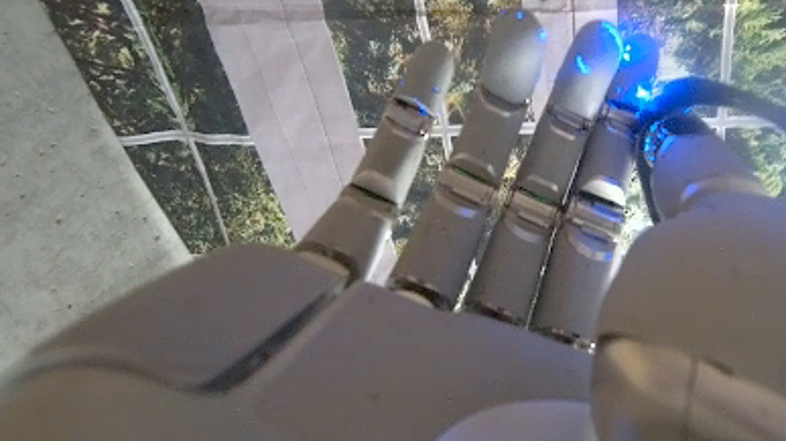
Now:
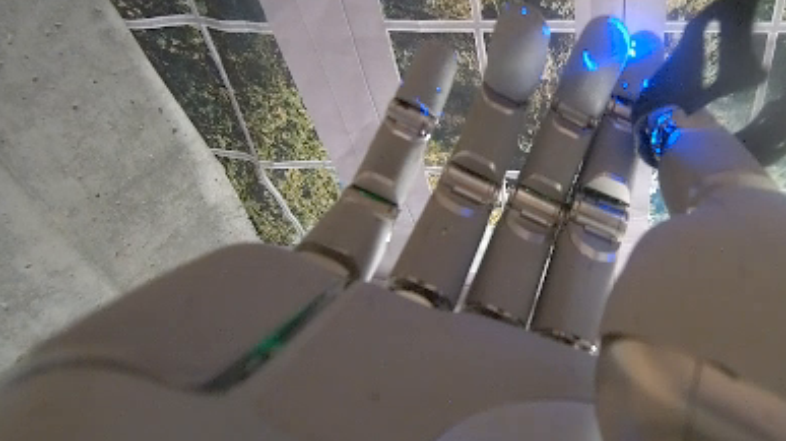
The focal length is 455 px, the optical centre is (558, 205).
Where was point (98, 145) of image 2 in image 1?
[77, 256]
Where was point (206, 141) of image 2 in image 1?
[187, 247]
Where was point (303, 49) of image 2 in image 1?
[282, 158]
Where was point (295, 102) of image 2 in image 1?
[273, 207]
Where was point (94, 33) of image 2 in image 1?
[87, 150]
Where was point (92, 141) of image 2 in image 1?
[71, 252]
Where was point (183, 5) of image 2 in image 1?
[174, 122]
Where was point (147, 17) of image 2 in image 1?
[139, 134]
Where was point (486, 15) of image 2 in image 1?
[452, 121]
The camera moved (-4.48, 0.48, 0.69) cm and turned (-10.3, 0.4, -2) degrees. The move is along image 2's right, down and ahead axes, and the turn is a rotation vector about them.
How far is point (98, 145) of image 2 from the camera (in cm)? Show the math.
In image 1: (77, 256)
Lens distortion: small
With the camera's turn undone = (77, 256) rotated by (10.3, -0.4, 2) degrees = (70, 157)
Disparity in x = 70 − 98 = -28 px
Pixels from centre = 70 − 558 = -488 px
Depth = (focal length × move right − pixels from centre × move ahead) ÷ disparity = (455 × (-4.48) − (-488) × 0.69) ÷ (-28) = (-2038.4 − (-336.72)) ÷ (-28) = -1701.68 ÷ (-28) = 60.8 cm
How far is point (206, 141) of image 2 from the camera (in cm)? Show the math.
In image 1: (187, 247)
Lens distortion: small
With the camera's turn undone = (187, 247) rotated by (10.3, -0.4, 2) degrees = (181, 152)
Disparity in x = 181 − 206 = -25 px
Pixels from centre = 181 − 558 = -377 px
Depth = (focal length × move right − pixels from centre × move ahead) ÷ disparity = (455 × (-4.48) − (-377) × 0.69) ÷ (-25) = (-2038.4 − (-260.13)) ÷ (-25) = -1778.27 ÷ (-25) = 71.1 cm
